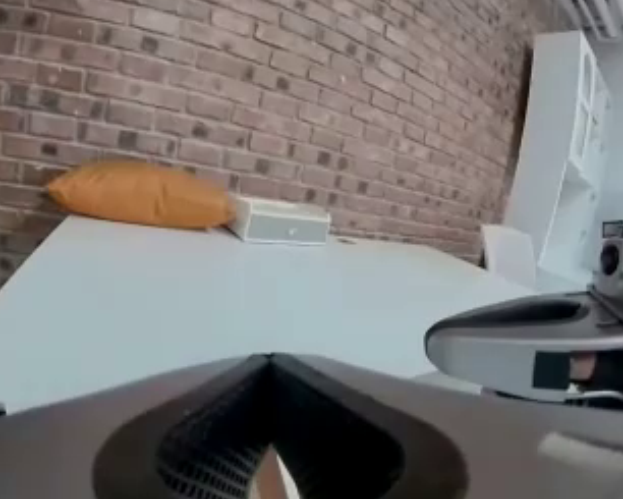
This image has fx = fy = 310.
Input: Work out how far pixel (377, 355) is from pixel (224, 94).
A) 1270 millimetres
B) 679 millimetres
C) 363 millimetres
Output: B
Input: Work out how far pixel (379, 143) is from pixel (385, 359).
A) 809 millimetres
B) 451 millimetres
Output: A
Input: Work out how far pixel (80, 343) is from pixel (5, 168).
A) 327 millimetres
B) 607 millimetres
Output: B
Input: Find the depth of pixel (377, 355).
A) 374 millimetres
B) 193 millimetres
C) 724 millimetres
Output: A
